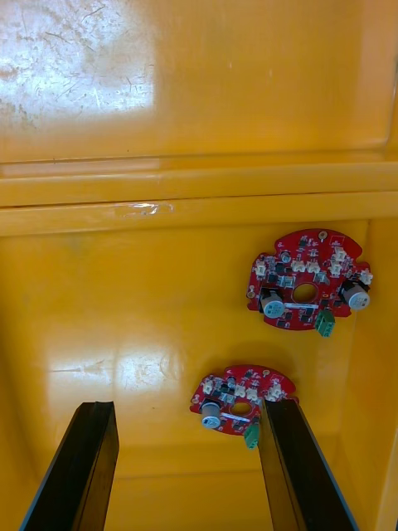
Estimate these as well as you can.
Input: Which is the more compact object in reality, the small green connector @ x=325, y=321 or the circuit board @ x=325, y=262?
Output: the small green connector
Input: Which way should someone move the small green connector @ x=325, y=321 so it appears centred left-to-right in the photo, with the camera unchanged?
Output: left
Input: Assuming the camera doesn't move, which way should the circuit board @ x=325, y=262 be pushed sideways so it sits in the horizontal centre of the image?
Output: left
